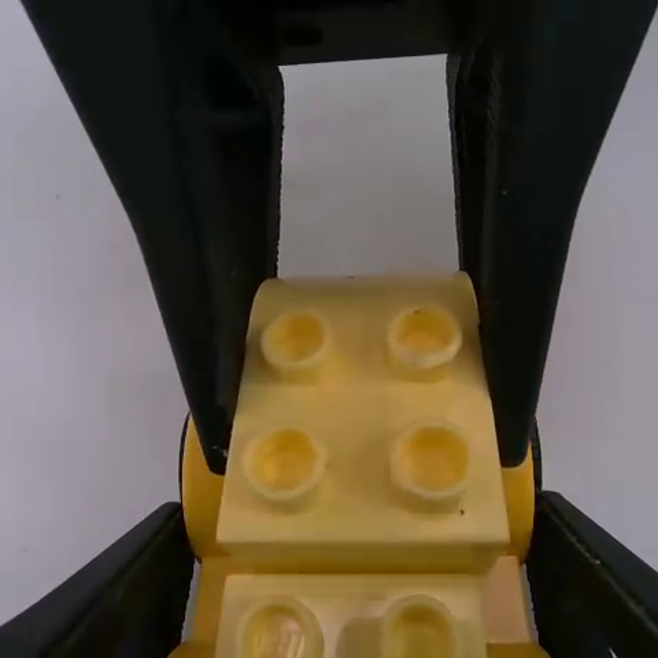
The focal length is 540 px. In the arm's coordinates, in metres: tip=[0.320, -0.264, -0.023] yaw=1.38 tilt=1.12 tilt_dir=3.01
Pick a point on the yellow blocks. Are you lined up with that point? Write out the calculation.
Yellow blocks: pixel (362, 472)
Spot straight below the gripper: (355, 528)
Offset right in the image ≈ 0.005 m
Offset up in the image ≈ -0.003 m
Image right, in the arm's axes = (cos(yaw), sin(yaw)) = (cos(1.38), sin(1.38)) = (0.190, 0.982)
Image up, in the arm's axes = (-sin(yaw), cos(yaw)) = (-0.982, 0.190)
Move = offset right × image right + offset up × image up = 0.005 × (0.190, 0.982) + (-0.003) × (-0.982, 0.190) = (0.004, 0.004) m
Goal = tip + move = (0.320, -0.264) + (0.004, 0.004) = (0.324, -0.260) m
Distance to move = √(0.004² + 0.004²) = 0.006 m
Lined up (within 0.02 m)? 0.006 < 0.02, so yes
